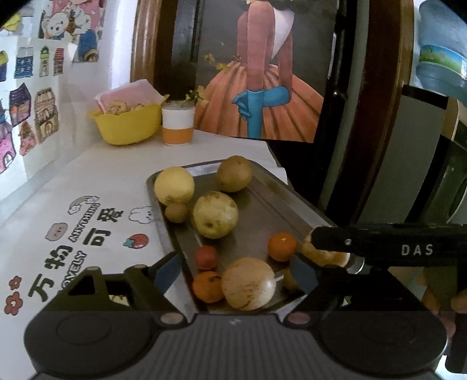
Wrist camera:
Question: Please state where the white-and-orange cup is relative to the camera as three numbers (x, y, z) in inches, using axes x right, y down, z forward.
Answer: -5.2, -8.1, 18.1

